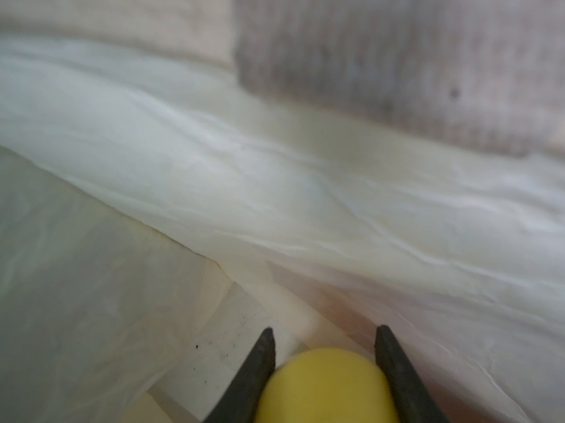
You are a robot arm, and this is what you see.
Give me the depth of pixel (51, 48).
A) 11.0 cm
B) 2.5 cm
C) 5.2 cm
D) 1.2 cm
C) 5.2 cm
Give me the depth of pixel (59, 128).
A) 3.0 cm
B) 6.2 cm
B) 6.2 cm
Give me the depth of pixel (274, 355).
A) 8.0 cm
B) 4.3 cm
A) 8.0 cm
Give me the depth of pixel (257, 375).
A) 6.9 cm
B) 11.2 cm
A) 6.9 cm
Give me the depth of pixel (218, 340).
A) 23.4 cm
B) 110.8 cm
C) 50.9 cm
A) 23.4 cm
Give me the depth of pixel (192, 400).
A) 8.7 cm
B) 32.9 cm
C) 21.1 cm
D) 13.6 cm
C) 21.1 cm
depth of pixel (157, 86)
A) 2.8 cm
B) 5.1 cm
B) 5.1 cm
